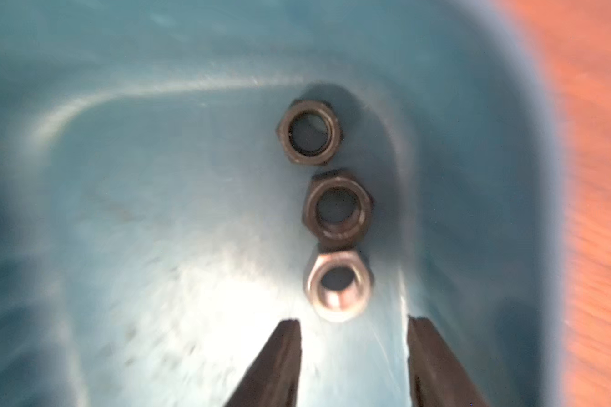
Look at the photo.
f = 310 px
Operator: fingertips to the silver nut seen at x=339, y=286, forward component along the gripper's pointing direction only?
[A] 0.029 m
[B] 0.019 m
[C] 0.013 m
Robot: [A] 0.029 m
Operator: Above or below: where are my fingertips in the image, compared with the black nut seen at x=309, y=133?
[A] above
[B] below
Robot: [B] below
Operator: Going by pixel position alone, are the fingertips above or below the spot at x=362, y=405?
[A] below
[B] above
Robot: [B] above
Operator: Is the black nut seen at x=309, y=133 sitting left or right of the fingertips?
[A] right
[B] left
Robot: [B] left
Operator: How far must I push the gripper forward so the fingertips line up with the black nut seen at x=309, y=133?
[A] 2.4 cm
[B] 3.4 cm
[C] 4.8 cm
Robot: [C] 4.8 cm
